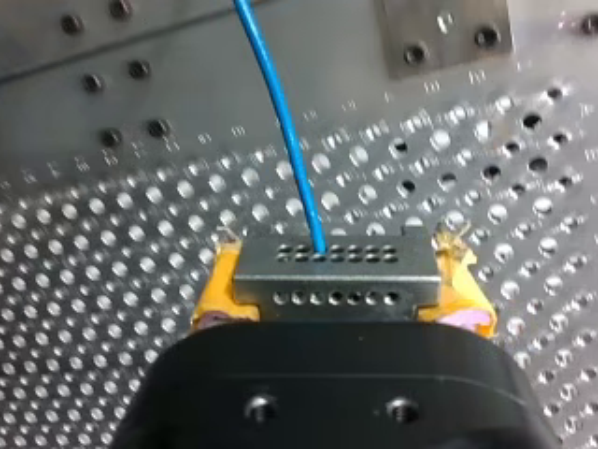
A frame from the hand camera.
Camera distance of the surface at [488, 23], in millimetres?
Somewhere near 235 mm.

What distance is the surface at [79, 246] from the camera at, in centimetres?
The surface at [79, 246] sits about 35.2 cm away.

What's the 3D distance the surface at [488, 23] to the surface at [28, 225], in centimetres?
About 29.0 cm apart.

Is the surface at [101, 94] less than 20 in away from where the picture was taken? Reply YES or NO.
YES

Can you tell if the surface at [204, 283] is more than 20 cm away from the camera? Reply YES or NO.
YES

